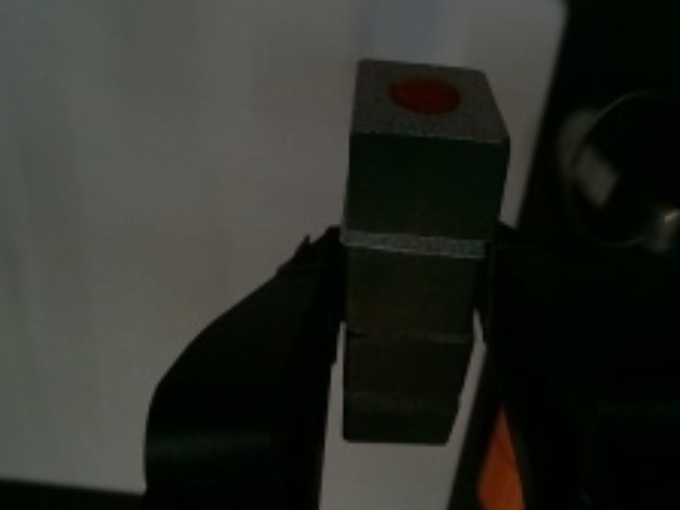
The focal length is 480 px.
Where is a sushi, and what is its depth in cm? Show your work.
Location: (423, 210)
Edge pixels: (348, 249), (481, 262)
Span in pixels = √((481 - 348)² + (262 - 249)²) = 134 px
True span ≈ 3.5 cm
Distance from the camera = focal length × true span / span in pixels = 480 × 3.5 / 134 = 12.5 cm
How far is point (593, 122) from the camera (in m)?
0.221
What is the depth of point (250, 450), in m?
0.070
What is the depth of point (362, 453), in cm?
31.5
